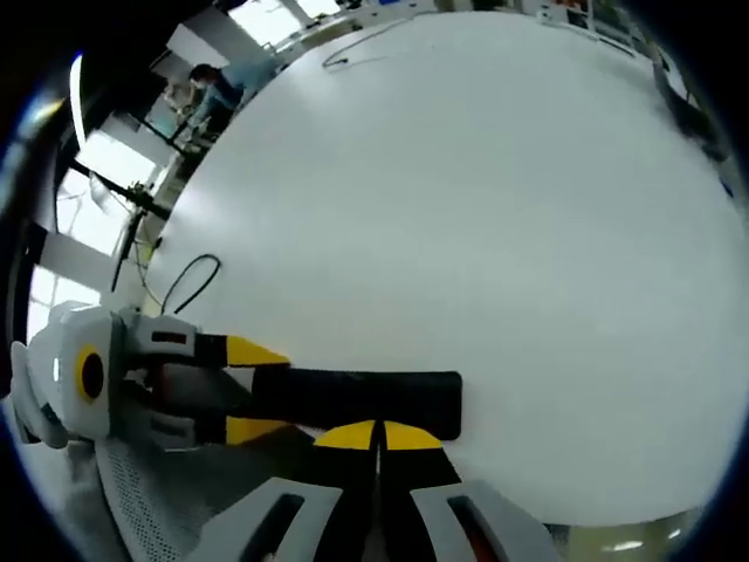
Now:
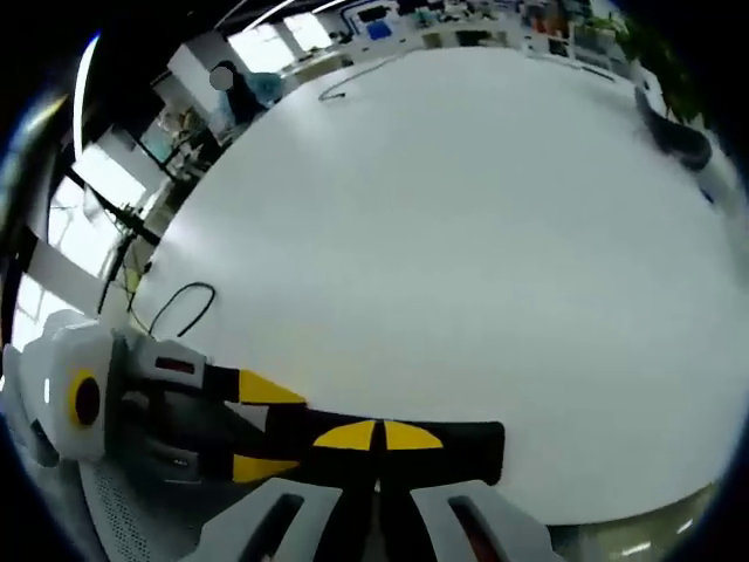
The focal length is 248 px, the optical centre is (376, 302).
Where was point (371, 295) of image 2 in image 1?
[362, 262]
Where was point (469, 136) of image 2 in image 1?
[473, 99]
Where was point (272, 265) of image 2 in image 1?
[271, 233]
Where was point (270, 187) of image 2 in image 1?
[273, 156]
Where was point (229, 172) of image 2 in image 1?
[235, 143]
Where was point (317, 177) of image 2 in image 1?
[317, 144]
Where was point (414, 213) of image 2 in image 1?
[410, 178]
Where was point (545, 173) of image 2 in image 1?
[553, 140]
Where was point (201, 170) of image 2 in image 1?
[210, 141]
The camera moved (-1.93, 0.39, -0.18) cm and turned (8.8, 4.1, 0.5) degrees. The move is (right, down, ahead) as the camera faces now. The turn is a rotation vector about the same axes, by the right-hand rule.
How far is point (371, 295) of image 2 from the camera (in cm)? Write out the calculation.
In image 1: (362, 262)
Lens distortion: small
Corrected for the turn = (362, 262) rotated by (-8.8, -4.1, -0.5) degrees = (344, 301)
Shift in x = 344 - 371 = -27 px
Pixels from centre = 344 - 376 = -32 px
Depth = (focal length * move right - pixels from centre * move ahead) / shift = (248 * (-1.93) - (-32) * (-0.18)) / (-27) = (-478.64 - 5.76) / (-27) = -484.4 / (-27) = 17.9 cm
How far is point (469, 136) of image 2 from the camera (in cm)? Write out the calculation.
In image 1: (473, 99)
Lens distortion: too large to triangulate
Estimated depth ≈ 22.0 cm
